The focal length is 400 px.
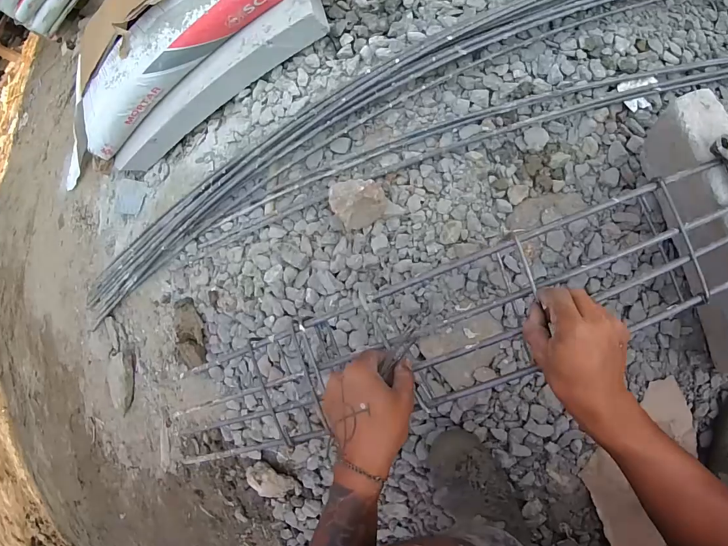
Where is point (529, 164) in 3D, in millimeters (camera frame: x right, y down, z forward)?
(242, -165, 547)

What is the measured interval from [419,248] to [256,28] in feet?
1.630

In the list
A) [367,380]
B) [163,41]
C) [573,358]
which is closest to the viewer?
[573,358]

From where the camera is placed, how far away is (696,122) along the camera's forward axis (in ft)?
0.991

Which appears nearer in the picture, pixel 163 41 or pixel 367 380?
pixel 367 380

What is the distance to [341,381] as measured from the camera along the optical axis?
347mm

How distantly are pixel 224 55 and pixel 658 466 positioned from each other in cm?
85.1

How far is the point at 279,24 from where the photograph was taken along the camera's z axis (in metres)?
0.593

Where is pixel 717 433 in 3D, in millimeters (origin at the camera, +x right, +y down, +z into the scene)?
(511, 253, 388)

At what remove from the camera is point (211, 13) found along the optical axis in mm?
553

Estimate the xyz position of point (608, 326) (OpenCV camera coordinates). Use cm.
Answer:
(18.7, 4.2, 26.7)

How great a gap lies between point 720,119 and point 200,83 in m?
0.825

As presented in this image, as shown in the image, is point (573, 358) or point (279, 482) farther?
point (279, 482)

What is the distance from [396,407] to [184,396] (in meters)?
0.611

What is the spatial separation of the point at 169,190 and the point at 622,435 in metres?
0.883

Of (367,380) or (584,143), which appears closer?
(367,380)

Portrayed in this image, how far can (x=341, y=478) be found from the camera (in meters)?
0.315

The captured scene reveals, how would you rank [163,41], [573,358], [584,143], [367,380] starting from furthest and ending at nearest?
[163,41]
[584,143]
[367,380]
[573,358]

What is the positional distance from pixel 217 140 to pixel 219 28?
0.776 feet

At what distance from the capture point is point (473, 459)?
487 millimetres

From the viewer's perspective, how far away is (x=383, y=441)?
12.58 inches

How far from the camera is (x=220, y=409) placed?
71.6 cm

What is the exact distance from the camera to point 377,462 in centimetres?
31.0
